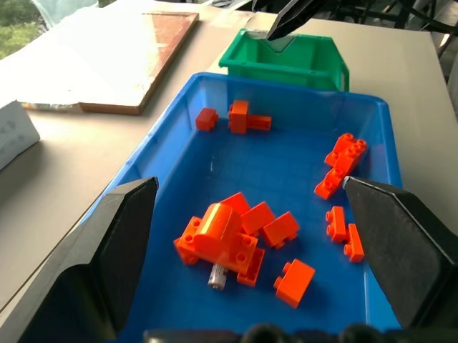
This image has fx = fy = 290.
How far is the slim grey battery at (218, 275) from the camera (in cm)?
21.8
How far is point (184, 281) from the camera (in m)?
0.232
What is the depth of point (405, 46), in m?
0.568
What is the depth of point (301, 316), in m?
0.211
